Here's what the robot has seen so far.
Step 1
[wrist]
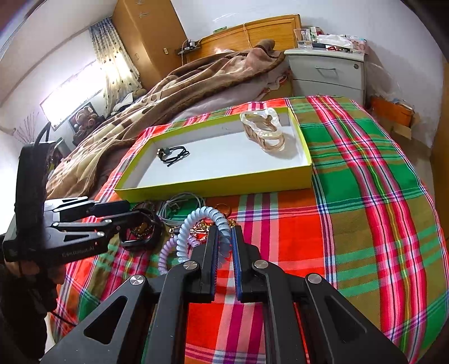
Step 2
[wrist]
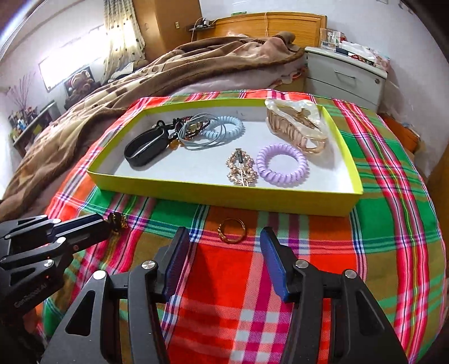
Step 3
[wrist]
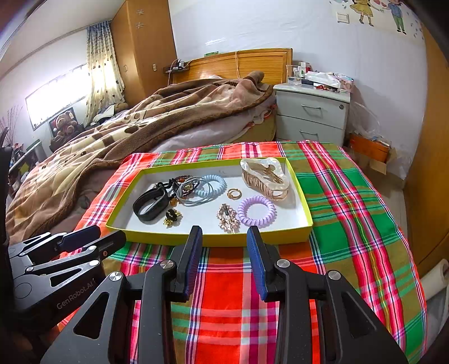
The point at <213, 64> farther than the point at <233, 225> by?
Roughly 109.9 cm.
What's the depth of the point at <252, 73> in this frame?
Roughly 85.1 cm.
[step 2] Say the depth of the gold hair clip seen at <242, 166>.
Roughly 16.7 cm.
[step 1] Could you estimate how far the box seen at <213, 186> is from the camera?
Roughly 18.9 cm.
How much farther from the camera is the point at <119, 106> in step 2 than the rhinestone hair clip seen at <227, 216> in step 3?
19.1 cm.
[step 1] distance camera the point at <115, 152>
Roughly 49.4 cm.
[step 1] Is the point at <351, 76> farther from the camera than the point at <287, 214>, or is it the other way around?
The point at <351, 76>.
